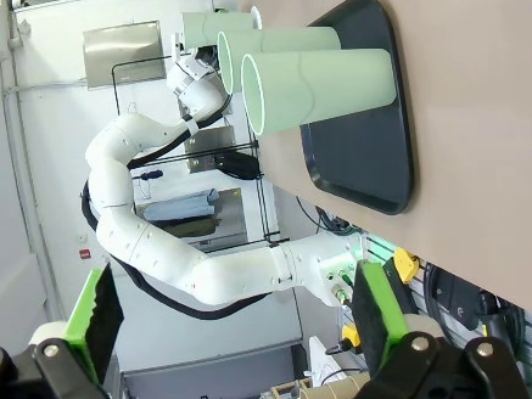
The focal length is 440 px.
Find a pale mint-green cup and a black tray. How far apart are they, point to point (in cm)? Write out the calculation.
Pale mint-green cup: pixel (292, 90), depth ≈ 42.2 cm
Black tray: pixel (358, 152), depth ≈ 58.3 cm
Difference across the image ≈ 12.9 cm
Depth difference = 58.3 - 42.2 = 16.1 cm
Distance = √(difference across the image² + depth difference²) = √(12.9² + 16.1²) = 20.6 cm
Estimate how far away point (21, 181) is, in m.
3.996
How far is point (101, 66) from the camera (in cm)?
421.2
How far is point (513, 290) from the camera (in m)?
0.311
